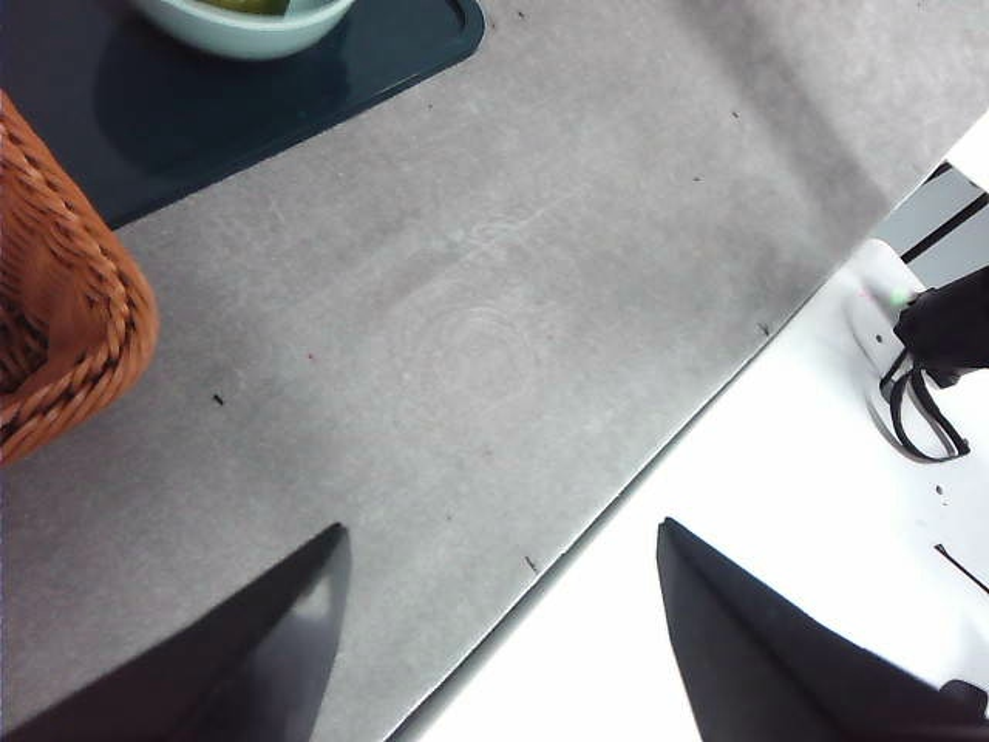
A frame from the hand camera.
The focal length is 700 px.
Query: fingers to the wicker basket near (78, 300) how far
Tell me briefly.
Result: approx 20.2 cm
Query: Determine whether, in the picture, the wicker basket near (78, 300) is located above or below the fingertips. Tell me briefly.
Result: In the picture, the wicker basket near (78, 300) is above the fingertips.
